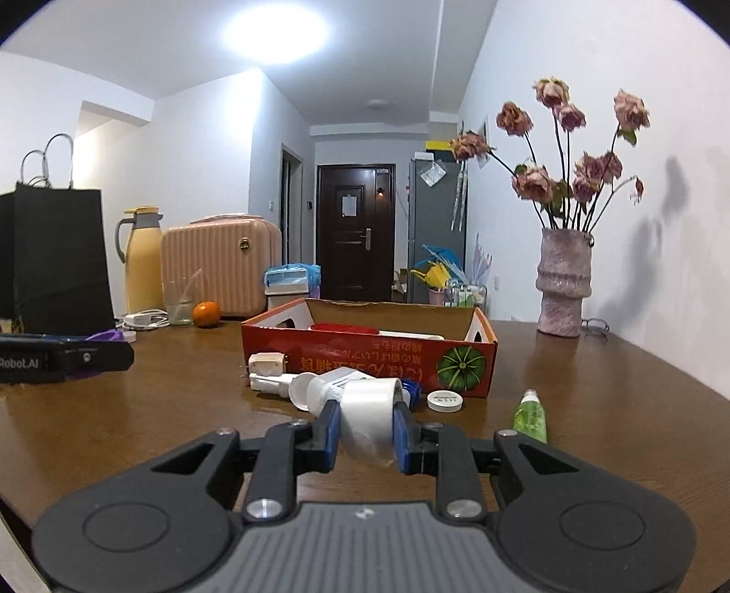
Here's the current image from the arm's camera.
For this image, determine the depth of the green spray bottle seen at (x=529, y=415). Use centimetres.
Looks like 28.8 cm.
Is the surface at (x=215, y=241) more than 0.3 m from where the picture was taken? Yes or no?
yes
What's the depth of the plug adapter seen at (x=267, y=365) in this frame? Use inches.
Maybe 15.5 in.
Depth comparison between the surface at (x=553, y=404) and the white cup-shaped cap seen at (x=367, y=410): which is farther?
The surface at (x=553, y=404), I'd say.
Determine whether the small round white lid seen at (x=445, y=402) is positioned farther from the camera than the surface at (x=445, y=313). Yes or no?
no
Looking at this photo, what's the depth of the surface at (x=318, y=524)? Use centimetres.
It's roughly 5.2 cm from the lens.
